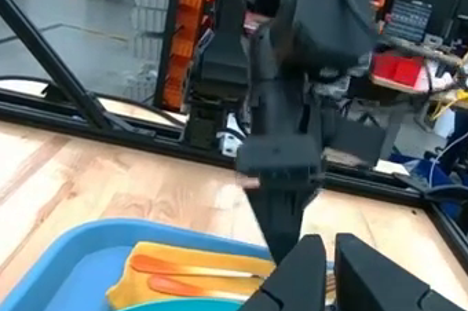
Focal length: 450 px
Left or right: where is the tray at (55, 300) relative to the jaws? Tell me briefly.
Left, judging by the image.
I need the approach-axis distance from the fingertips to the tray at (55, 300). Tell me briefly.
The tray at (55, 300) is 203 mm ahead.
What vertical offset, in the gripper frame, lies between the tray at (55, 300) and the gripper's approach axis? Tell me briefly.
Jog 164 mm down.
